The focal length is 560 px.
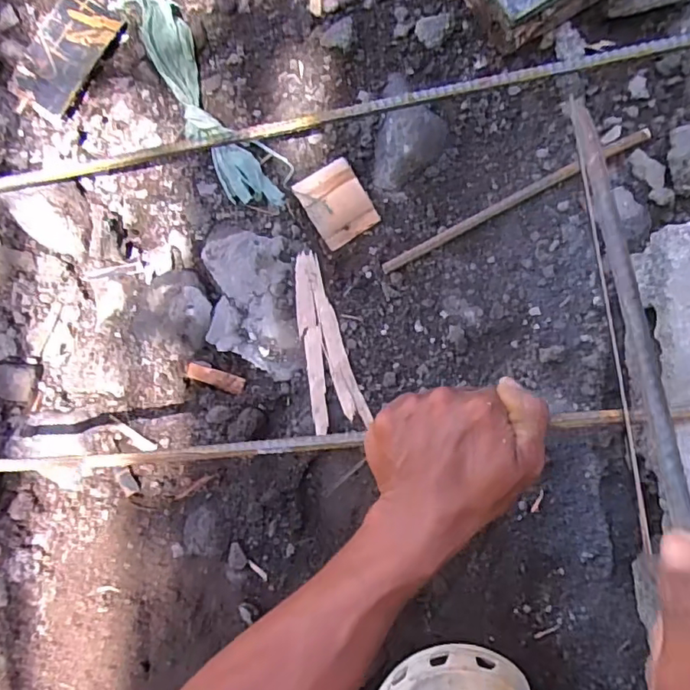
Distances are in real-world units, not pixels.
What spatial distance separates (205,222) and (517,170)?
0.29 meters

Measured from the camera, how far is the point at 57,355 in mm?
546

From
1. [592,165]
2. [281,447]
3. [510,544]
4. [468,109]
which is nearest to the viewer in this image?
[592,165]

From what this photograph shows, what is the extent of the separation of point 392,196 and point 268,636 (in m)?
0.38

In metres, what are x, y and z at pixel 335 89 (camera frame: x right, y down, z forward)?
(-0.009, -0.244, 0.535)

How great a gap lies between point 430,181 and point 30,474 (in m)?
0.47

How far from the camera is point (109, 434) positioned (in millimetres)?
527

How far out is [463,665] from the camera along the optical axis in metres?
0.45

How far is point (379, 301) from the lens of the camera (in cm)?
51.1

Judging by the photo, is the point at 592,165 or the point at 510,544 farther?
the point at 510,544

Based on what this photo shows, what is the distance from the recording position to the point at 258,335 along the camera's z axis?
0.52 metres

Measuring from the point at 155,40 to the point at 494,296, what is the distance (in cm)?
40.1

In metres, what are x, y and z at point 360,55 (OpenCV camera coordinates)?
(0.015, -0.278, 0.536)

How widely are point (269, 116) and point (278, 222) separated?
0.351 ft

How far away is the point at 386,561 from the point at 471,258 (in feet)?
0.93

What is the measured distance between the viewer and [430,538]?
33.1 cm

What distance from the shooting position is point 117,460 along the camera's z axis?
43.9cm

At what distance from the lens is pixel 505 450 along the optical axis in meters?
0.34

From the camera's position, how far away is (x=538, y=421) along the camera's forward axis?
0.34 meters

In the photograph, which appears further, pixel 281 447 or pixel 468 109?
pixel 468 109

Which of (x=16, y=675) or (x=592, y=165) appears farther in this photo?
(x=16, y=675)

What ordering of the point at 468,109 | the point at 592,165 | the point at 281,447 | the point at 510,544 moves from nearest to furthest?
the point at 592,165, the point at 281,447, the point at 510,544, the point at 468,109

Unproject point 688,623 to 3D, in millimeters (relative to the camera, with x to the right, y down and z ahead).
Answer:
(150, 122, 244)
